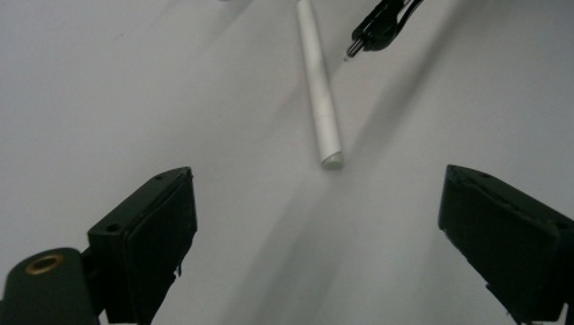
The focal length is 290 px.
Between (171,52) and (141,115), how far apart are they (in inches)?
2.38

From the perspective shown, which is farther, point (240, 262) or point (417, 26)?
point (417, 26)

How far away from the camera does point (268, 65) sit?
0.21 m

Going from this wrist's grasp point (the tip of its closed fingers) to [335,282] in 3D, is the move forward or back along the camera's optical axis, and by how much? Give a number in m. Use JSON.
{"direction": "forward", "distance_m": 0.027}

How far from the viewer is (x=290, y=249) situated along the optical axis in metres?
0.15

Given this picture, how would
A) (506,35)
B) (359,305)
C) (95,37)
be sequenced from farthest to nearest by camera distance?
(95,37) > (506,35) > (359,305)

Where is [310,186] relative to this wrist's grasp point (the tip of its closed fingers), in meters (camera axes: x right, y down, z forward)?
(0.003, 0.006, 0.051)

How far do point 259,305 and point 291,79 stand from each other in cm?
14.1

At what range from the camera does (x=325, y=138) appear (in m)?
0.16

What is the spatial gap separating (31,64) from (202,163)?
0.604ft

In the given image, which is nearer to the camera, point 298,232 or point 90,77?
point 298,232

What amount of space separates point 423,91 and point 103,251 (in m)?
0.19

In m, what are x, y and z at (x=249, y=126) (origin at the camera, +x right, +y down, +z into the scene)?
(-0.024, -0.023, 0.187)

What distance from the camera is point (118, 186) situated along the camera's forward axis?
177mm

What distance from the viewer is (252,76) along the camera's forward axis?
0.21 meters

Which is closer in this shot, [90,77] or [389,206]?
[389,206]

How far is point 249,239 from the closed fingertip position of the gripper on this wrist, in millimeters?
59

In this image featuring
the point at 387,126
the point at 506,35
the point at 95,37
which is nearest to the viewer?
the point at 387,126

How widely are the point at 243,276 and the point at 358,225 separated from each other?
0.06 m

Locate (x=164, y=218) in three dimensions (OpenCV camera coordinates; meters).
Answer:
(-0.031, 0.014, 0.075)

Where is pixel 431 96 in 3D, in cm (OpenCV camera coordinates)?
(9.0, -4.1, 18.4)

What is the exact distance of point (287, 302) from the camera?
138 mm

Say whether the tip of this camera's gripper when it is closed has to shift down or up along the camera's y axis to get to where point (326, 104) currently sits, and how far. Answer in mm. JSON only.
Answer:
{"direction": "up", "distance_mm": 42}

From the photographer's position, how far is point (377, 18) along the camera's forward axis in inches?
4.95

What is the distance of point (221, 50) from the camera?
22.1 cm

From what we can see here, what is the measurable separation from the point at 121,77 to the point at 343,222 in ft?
0.63

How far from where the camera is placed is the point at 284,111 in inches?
7.46
